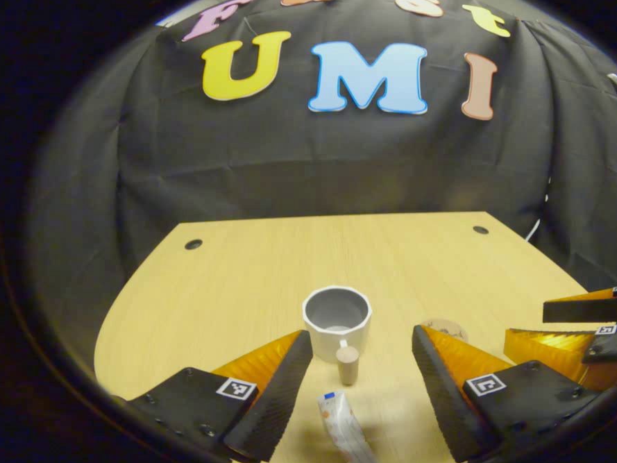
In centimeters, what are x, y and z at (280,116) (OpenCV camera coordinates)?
(-11.3, -42.6, 64.2)

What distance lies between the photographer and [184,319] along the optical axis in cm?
37.5

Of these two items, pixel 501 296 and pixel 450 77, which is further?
pixel 450 77

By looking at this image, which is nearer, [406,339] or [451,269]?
[406,339]

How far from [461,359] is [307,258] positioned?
484 mm

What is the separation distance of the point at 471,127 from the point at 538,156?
0.375 metres

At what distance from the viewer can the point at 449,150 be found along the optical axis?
605 mm

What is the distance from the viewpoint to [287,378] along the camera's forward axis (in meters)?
0.088

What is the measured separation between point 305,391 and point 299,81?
2.873 feet

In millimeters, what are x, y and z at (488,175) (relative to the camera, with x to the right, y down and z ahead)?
(658, -248, 607)

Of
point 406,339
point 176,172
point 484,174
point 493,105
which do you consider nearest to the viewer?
point 406,339

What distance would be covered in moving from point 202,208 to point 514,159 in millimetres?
1273

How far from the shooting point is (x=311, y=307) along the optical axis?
0.308 metres

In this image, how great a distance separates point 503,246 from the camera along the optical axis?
0.506m

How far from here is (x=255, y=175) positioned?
74.9 cm

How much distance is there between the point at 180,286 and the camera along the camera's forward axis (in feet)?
1.535

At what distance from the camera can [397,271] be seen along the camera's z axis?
18.83 inches
